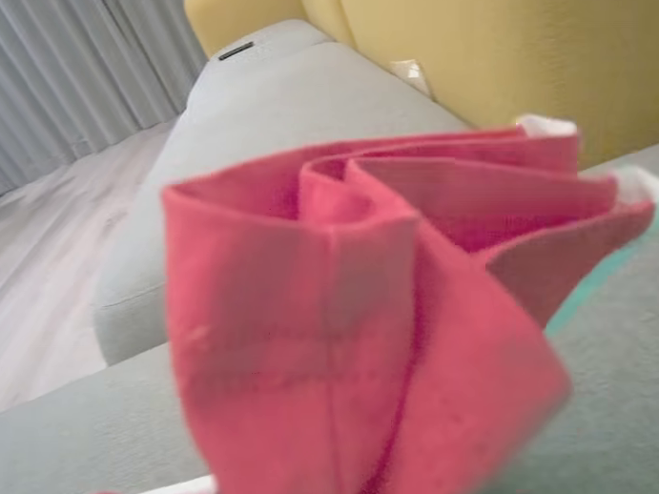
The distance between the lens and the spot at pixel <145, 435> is 28 centimeters.
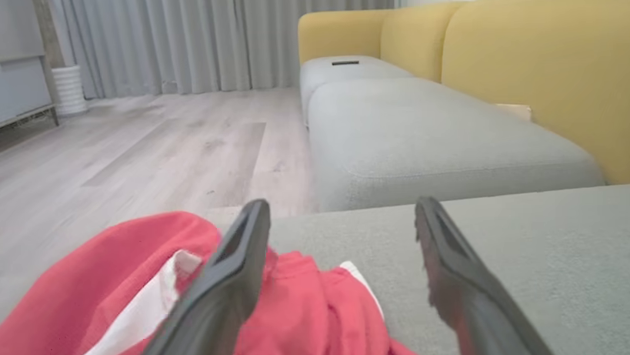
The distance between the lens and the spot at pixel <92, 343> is 25 centimeters.
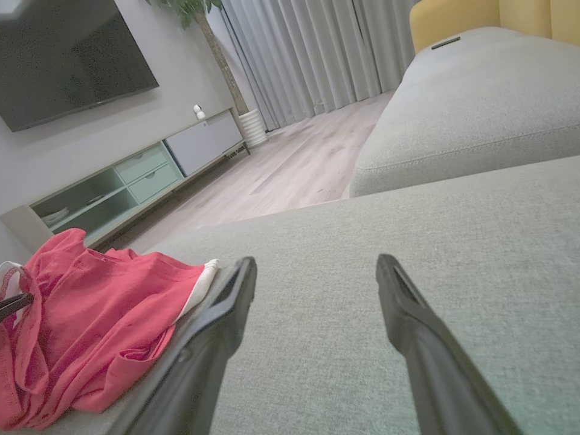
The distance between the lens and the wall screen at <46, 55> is 207 centimeters.
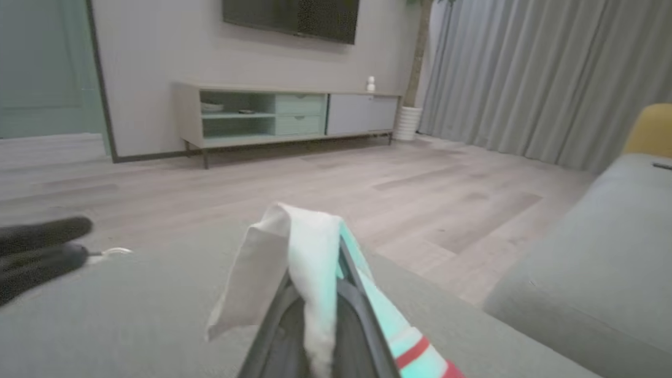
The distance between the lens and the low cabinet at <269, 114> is 212 centimeters.
